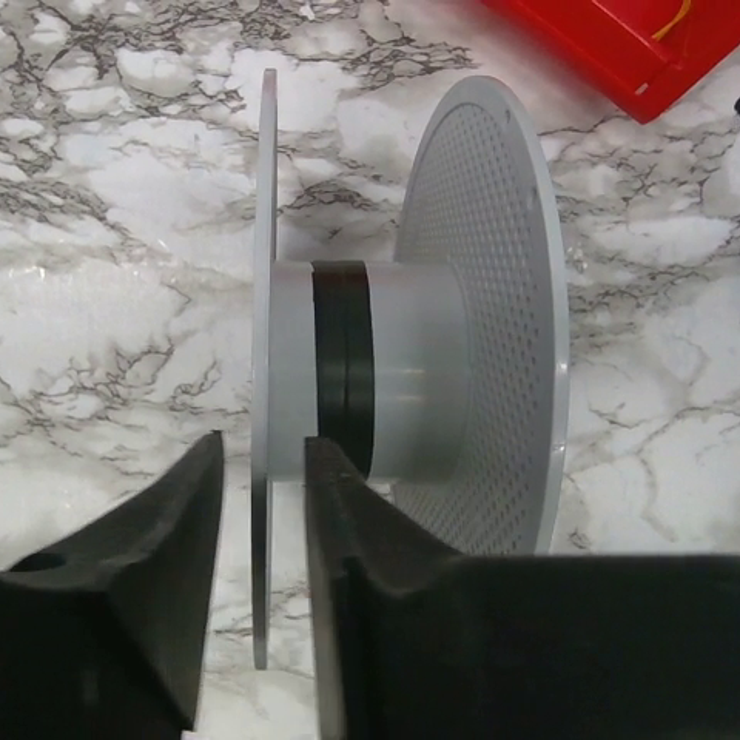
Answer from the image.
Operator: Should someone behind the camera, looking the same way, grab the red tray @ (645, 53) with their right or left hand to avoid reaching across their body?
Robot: right
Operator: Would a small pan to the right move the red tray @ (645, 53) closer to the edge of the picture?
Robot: no
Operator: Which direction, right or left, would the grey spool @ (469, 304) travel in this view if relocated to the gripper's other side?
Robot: left
